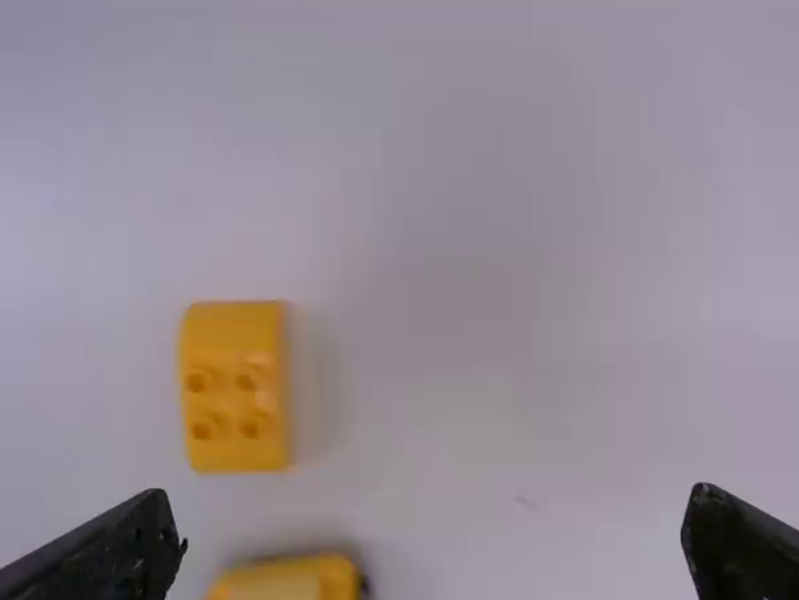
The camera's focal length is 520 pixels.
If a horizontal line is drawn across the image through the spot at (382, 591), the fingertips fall above it.
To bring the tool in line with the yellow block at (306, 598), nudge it left.
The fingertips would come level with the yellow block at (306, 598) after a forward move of 4.6 centimeters.
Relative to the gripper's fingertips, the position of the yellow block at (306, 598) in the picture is lower.
